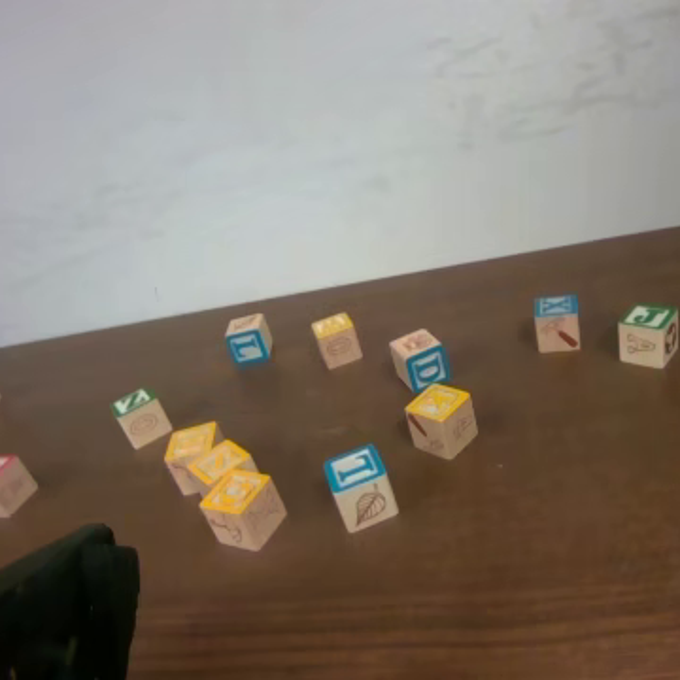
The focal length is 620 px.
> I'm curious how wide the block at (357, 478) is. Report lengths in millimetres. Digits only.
30
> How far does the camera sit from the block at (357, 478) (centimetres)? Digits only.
33
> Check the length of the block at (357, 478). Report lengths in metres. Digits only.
0.04
